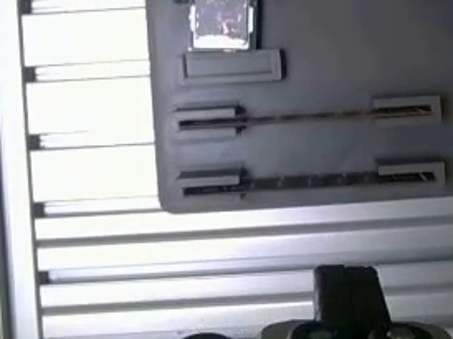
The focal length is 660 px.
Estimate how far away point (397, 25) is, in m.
0.37
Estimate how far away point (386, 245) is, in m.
0.38
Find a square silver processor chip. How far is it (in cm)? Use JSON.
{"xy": [224, 9], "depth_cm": 35.7}
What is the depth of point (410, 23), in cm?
36.9
